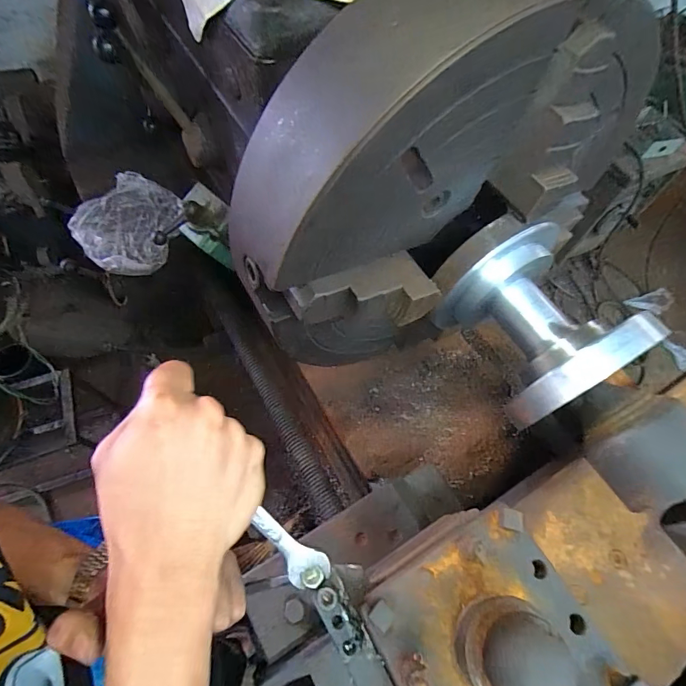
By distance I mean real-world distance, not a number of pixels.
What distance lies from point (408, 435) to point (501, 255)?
0.397 m

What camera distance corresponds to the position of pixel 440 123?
0.309m

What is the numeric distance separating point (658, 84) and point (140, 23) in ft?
7.228

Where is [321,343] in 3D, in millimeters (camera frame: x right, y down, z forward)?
(-26, 0, 504)

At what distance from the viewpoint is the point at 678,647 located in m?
0.425

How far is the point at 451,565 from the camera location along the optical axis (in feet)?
0.985

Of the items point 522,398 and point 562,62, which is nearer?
point 562,62

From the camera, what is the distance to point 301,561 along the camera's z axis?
0.892 feet

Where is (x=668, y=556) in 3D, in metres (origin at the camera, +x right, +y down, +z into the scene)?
(0.375, 0.245, 0.468)

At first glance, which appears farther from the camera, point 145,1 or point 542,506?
point 145,1

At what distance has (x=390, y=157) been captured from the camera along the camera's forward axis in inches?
12.05

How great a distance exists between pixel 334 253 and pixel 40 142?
114.7 centimetres

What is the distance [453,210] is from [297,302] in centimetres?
18.9

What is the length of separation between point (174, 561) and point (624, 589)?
1.630 ft

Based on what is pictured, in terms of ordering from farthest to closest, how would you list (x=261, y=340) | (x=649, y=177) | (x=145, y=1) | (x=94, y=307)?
(x=649, y=177)
(x=94, y=307)
(x=261, y=340)
(x=145, y=1)

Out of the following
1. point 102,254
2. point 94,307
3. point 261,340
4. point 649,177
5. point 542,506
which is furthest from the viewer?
point 649,177

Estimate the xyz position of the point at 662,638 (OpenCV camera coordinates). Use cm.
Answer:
(33.6, 31.0, 42.9)

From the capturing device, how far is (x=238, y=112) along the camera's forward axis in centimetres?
48.1

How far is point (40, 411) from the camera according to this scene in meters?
1.065

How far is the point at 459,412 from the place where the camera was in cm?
74.2

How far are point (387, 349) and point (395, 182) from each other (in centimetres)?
35.1

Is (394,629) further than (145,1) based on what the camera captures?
No

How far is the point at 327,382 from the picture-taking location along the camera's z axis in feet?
2.520
